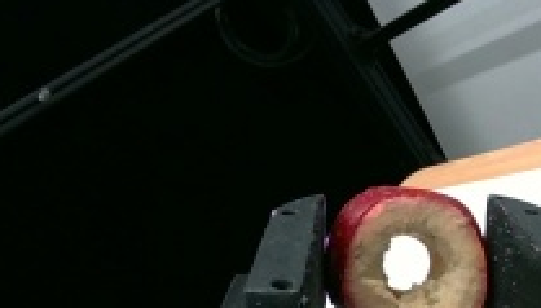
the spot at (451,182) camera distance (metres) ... 0.57
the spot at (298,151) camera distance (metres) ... 1.54
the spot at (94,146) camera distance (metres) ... 1.28
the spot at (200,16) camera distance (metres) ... 1.45
